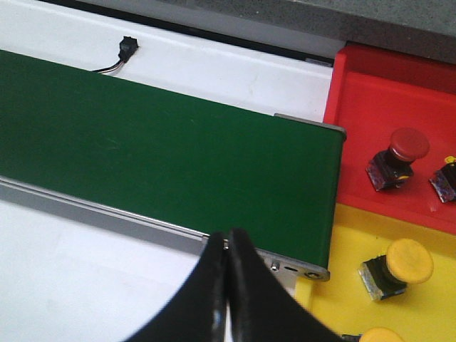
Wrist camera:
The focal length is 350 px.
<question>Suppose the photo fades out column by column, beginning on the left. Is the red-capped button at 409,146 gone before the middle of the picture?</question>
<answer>no</answer>
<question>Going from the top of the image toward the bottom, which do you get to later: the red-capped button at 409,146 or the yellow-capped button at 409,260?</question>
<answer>the yellow-capped button</answer>
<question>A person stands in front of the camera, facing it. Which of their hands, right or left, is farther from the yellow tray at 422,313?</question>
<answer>right</answer>
